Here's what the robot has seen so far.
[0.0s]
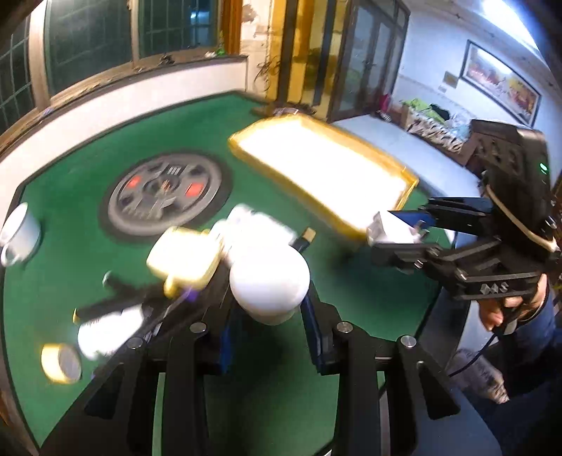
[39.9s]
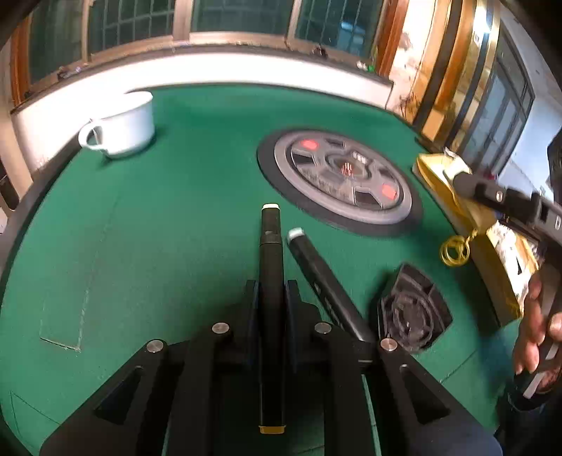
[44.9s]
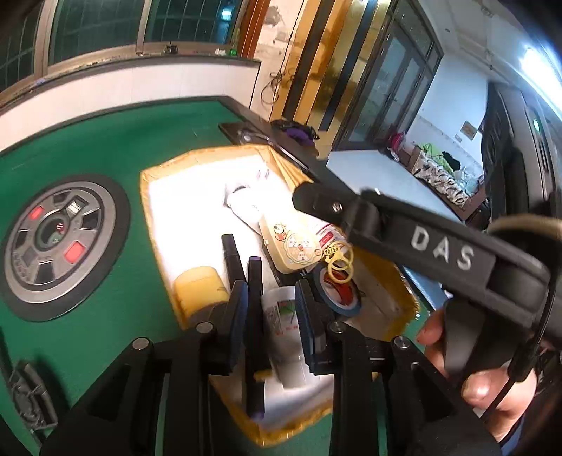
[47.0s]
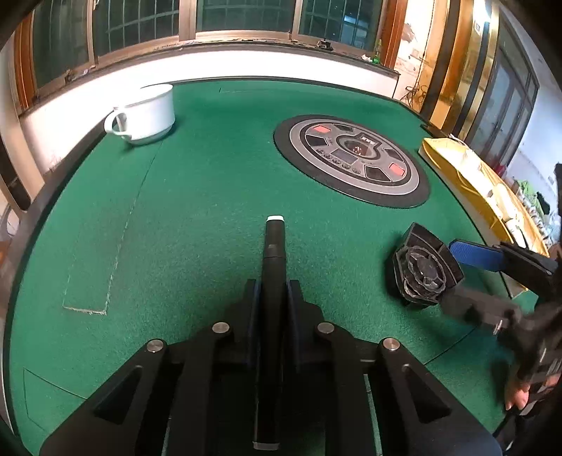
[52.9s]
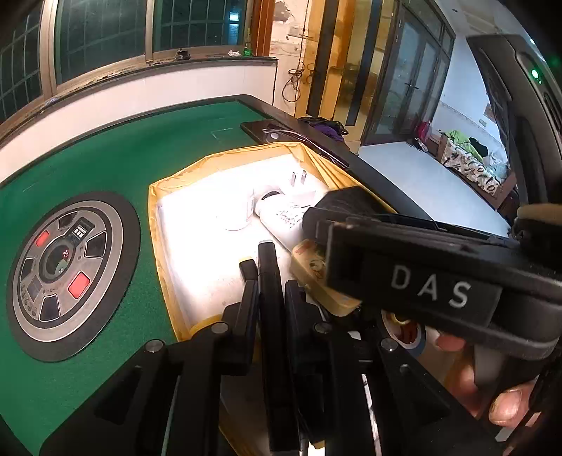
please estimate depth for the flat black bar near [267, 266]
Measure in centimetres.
approx. 12.6 cm
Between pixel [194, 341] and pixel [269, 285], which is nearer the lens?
pixel [194, 341]
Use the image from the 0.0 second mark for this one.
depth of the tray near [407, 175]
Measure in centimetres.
approx. 31.7 cm
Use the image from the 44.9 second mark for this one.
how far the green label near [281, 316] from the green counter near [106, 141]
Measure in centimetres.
approx. 43.5 cm
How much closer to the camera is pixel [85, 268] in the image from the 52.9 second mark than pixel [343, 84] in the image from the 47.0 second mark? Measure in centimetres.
95.5 cm
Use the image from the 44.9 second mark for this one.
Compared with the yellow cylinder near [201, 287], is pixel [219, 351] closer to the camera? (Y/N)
Y
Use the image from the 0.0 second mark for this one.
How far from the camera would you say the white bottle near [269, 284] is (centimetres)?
approx. 9.7 cm
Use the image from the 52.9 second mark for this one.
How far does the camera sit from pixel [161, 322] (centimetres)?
approx. 13.9 cm
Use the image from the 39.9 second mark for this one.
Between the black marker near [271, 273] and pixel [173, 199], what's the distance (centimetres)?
approx. 11.6 cm
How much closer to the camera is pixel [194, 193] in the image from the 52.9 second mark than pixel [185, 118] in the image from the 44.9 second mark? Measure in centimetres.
22.1 cm
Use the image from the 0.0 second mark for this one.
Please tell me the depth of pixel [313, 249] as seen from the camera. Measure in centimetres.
approx. 26.5 cm
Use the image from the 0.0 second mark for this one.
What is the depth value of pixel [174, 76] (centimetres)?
approx. 97.8 cm
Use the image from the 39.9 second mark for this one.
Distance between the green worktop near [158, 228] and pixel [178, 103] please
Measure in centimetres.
approx. 32.9 cm
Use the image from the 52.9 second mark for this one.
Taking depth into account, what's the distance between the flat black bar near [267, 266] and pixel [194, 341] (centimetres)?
approx. 6.6 cm
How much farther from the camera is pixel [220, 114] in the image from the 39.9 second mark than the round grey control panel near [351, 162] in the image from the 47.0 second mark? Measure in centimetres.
8.7 cm
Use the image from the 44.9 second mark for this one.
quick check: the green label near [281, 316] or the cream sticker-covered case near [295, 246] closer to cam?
the green label
